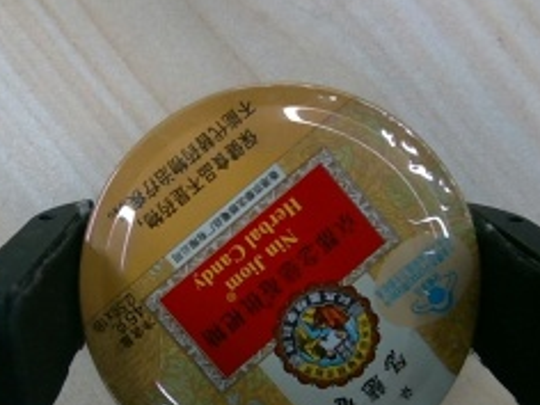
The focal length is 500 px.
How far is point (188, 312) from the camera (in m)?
0.076
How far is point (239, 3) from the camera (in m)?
0.107
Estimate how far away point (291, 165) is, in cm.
7.6
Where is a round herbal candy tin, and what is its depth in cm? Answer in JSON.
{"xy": [280, 278], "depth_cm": 7.6}
